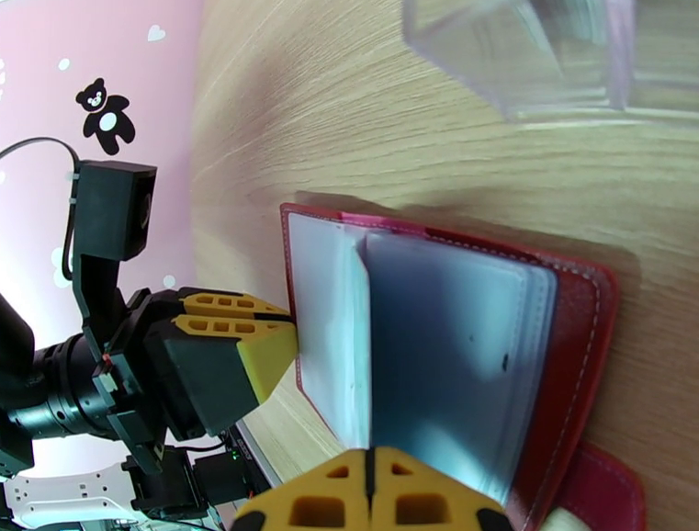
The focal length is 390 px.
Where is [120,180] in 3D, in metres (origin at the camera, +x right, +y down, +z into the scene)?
(-0.099, -0.037, 0.141)

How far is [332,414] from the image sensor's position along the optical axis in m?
0.170

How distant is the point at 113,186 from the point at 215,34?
13.50 inches

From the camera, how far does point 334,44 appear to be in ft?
0.481

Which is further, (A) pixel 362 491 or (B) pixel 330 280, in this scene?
(B) pixel 330 280

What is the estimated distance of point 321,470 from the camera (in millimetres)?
76

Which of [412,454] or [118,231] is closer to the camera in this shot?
[412,454]

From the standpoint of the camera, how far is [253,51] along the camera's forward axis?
24.4cm

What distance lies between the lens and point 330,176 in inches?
6.35

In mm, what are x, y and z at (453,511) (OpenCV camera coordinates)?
(19, 46, 60)

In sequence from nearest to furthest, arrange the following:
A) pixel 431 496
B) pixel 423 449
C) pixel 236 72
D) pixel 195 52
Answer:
pixel 431 496, pixel 423 449, pixel 236 72, pixel 195 52

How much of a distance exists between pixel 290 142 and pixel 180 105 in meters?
0.488

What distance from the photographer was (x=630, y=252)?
60 mm

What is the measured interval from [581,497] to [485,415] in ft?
0.118

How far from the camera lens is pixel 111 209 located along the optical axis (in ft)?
0.471

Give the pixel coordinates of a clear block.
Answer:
[537, 49]

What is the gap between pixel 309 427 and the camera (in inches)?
8.48

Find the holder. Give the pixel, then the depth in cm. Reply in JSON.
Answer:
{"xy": [573, 352], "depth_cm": 6.9}

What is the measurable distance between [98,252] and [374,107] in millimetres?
133
